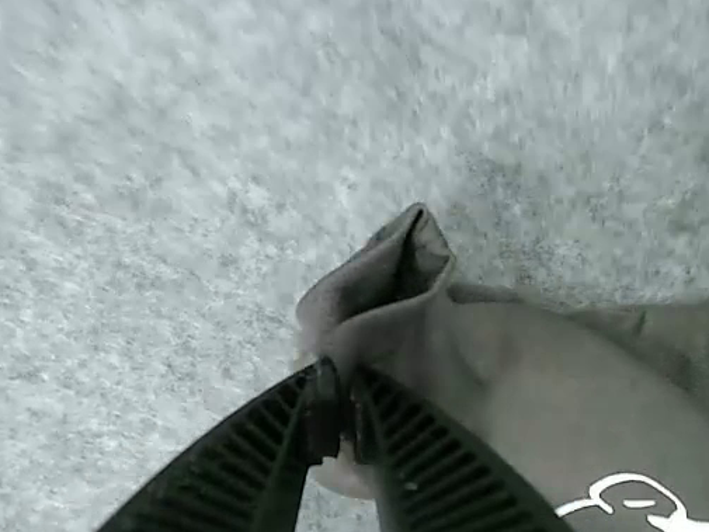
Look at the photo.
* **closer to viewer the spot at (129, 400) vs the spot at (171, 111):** The spot at (171, 111).
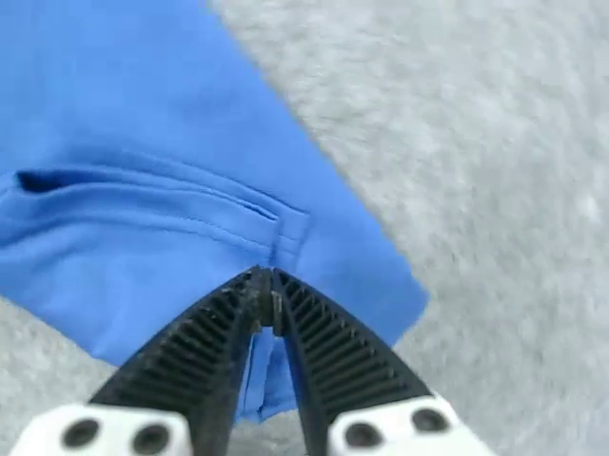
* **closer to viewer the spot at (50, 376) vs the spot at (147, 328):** The spot at (147, 328).
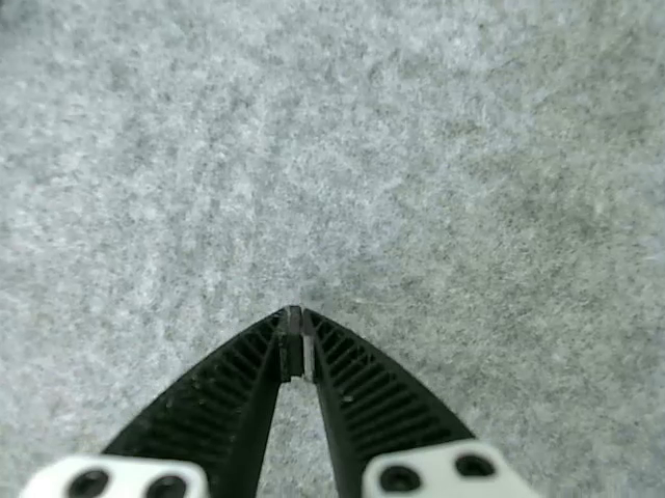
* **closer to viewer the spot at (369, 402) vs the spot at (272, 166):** The spot at (369, 402).
